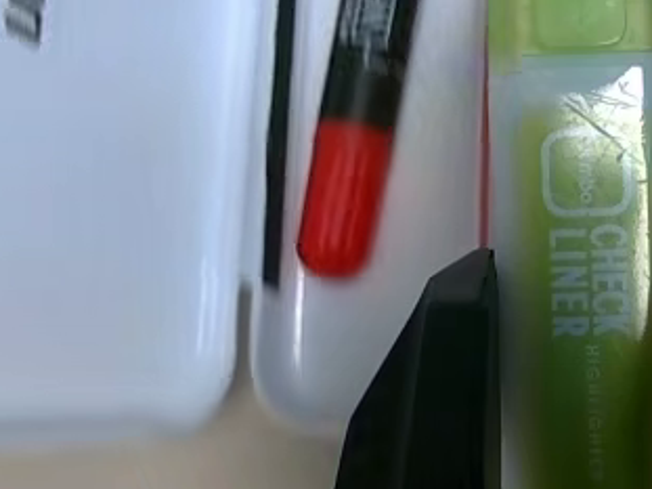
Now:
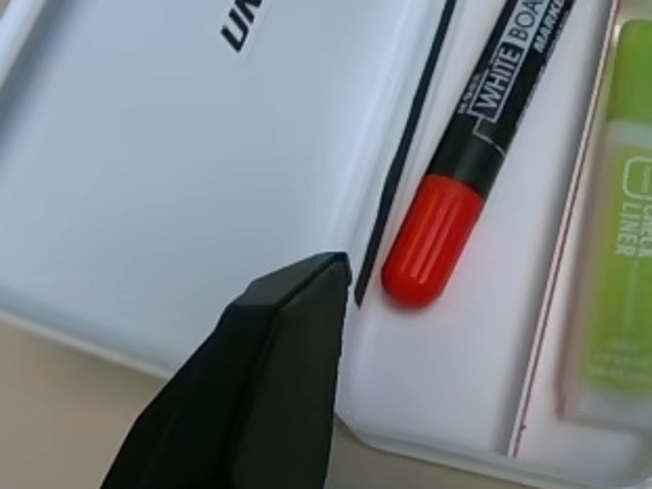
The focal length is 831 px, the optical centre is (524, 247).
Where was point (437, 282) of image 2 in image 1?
[362, 244]
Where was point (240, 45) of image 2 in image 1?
[35, 36]
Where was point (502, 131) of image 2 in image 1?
[396, 46]
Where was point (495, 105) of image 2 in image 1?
[379, 20]
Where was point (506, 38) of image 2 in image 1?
out of view
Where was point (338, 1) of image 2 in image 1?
out of view
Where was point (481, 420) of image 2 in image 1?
hidden
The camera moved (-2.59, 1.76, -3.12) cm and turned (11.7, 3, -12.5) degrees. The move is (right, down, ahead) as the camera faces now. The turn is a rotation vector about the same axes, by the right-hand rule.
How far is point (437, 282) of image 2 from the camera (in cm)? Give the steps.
In image 1: (362, 244)
Lens distortion: small
Without the rotation = (362, 244) rotated by (-11.7, -3, 12.5) degrees = (299, 374)
Shift in x = 299 - 437 = -138 px
Pixels from centre = 299 - 524 = -225 px
Depth = (focal length * move right - pixels from centre * move ahead) / shift = (831 * (-2.59) - (-225) * (-3.12)) / (-138) = (-2152.29 - 702) / (-138) = -2854.29 / (-138) = 20.7 cm
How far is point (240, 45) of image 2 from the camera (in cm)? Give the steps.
In image 1: (35, 36)
Lens distortion: small
Without the rotation = (35, 36) rotated by (-11.7, -3, 12.5) degrees = (37, 102)
Shift in x = 37 - 240 = -203 px
Pixels from centre = 37 - 524 = -487 px
Depth = (focal length * move right - pixels from centre * move ahead) / shift = (831 * (-2.59) - (-487) * (-3.12)) / (-203) = (-2152.29 - 1519.44) / (-203) = -3671.73 / (-203) = 18.1 cm
